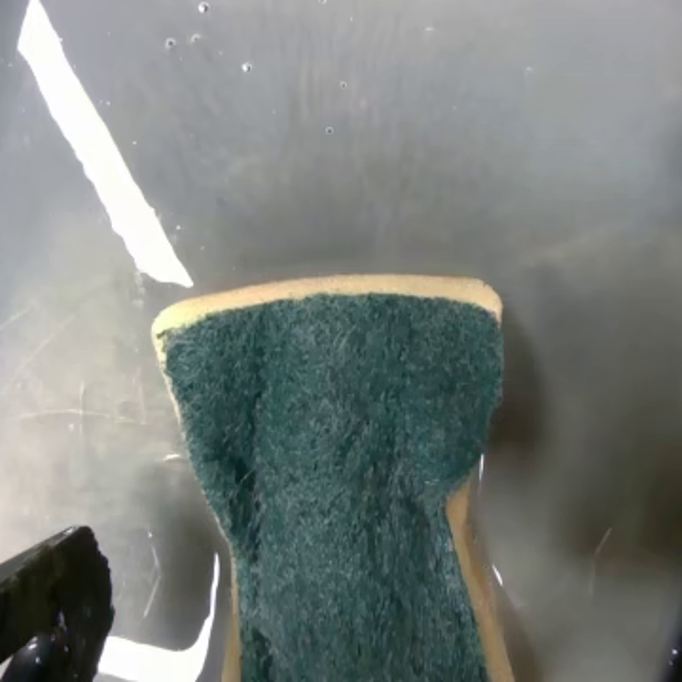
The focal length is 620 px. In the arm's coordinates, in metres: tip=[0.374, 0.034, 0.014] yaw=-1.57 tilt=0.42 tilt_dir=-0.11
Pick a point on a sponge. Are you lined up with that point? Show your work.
Sponge: at (328, 472)
Where the gripper would land: (407, 559)
Gap right in the image ≈ -0.012 m
Gap up in the image ≈ 0.015 m
Image right, in the arm's axes = (cos(yaw), sin(yaw)) = (cos(-1.57), sin(-1.57)) = (0.001, -1.000)
Image up, in the arm's axes = (-sin(yaw), cos(yaw)) = (1.000, 0.001)
Move = gap right × image right + gap up × image up = -0.012 × (0.001, -1.000) + 0.015 × (1.000, 0.001) = (0.015, 0.012) m
New position = tip + move = (0.374, 0.034) + (0.015, 0.012) = (0.389, 0.046) m
Distance to move = √(0.015² + 0.012²) = 0.019 m
Lined up (within 0.02 m)? 0.019 < 0.02, so yes
